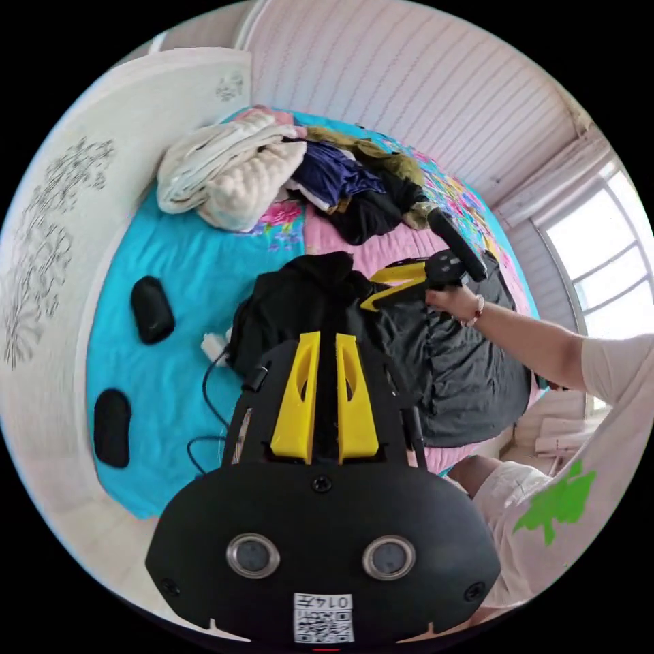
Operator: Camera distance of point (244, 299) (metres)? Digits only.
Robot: 0.412
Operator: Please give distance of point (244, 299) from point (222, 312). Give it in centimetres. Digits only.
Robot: 5.9
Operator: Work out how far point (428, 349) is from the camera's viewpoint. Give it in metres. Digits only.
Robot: 0.523
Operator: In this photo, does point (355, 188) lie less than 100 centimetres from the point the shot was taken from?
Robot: Yes
